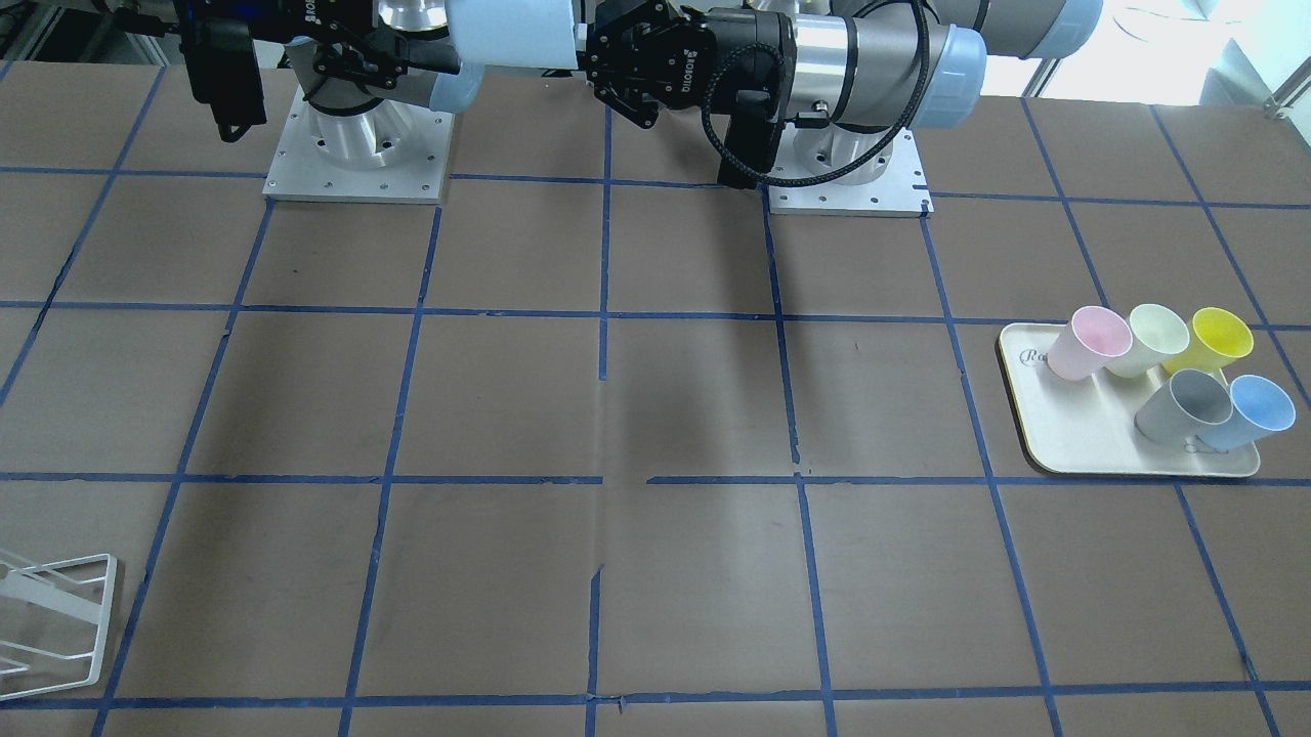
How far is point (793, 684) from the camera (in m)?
0.747
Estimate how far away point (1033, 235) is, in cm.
108.0
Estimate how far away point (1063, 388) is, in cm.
94.4
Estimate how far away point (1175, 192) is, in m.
1.135
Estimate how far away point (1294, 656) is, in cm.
78.4
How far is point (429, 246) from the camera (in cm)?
101.5
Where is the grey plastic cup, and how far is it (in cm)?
(1191, 403), 88.8 cm
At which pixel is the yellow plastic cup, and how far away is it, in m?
(1215, 338), 0.931 m
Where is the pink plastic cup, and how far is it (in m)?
(1093, 335), 0.936 m
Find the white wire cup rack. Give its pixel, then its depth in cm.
(52, 618), 73.3 cm
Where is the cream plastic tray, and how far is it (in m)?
(1090, 425), 0.914 m
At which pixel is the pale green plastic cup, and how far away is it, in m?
(1157, 331), 0.932 m
